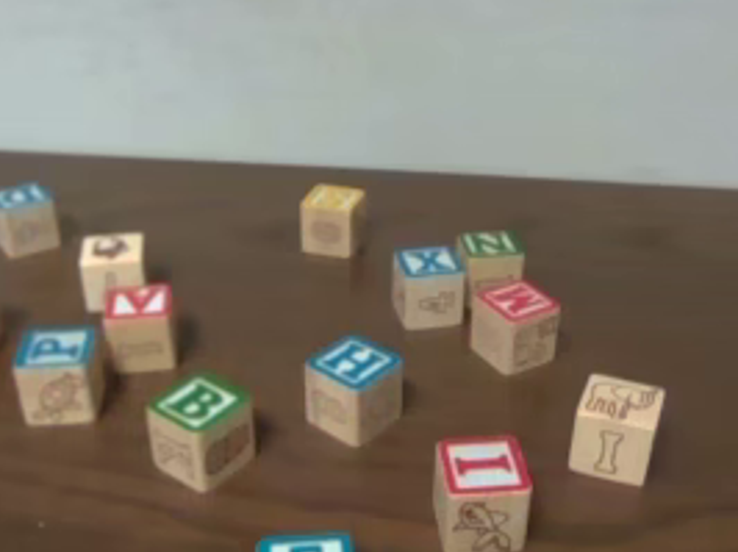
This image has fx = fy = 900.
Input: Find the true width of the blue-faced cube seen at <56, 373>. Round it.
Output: About 3 centimeters.
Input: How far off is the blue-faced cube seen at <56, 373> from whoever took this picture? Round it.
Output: About 36 centimeters.
